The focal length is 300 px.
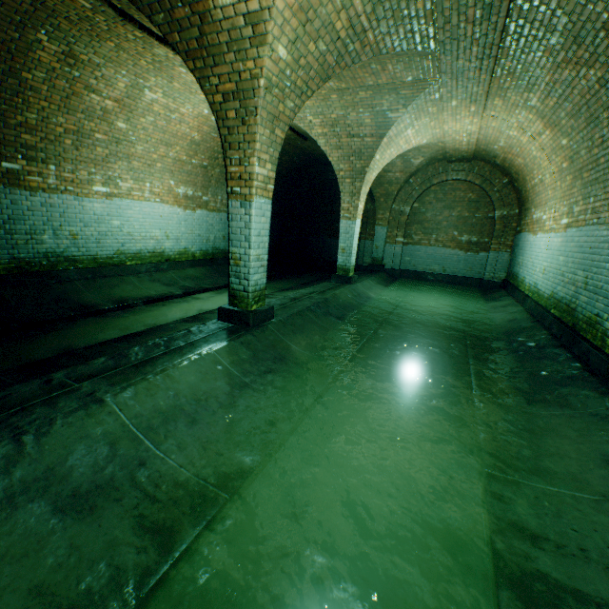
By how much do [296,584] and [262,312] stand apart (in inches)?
133

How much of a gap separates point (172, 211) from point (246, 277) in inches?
231

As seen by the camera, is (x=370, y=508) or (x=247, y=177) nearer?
(x=370, y=508)

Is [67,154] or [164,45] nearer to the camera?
[164,45]

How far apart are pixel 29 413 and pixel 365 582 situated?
2.60 m

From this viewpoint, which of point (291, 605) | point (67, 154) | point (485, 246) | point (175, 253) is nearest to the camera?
point (291, 605)

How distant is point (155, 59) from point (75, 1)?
146cm

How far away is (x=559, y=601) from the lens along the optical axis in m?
1.63

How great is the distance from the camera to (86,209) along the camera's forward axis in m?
6.87

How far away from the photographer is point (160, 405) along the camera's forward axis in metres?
2.74

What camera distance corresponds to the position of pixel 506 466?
8.54ft

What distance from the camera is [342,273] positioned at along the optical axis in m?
9.10

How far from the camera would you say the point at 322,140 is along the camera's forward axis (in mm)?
7922

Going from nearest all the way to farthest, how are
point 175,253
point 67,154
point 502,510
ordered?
point 502,510
point 67,154
point 175,253

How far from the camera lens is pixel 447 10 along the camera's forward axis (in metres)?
3.80

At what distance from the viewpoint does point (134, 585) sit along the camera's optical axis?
1572 mm

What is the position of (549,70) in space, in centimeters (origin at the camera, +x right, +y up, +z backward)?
(372, 355, -462)

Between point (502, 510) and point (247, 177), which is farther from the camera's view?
point (247, 177)

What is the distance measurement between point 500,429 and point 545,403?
914 mm

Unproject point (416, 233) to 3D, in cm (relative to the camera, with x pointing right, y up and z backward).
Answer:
(469, 297, -1277)

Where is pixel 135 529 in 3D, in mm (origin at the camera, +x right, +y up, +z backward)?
(-1020, -1359, -1839)

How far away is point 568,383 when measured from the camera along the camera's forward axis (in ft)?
12.4

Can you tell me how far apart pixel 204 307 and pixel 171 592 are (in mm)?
5921
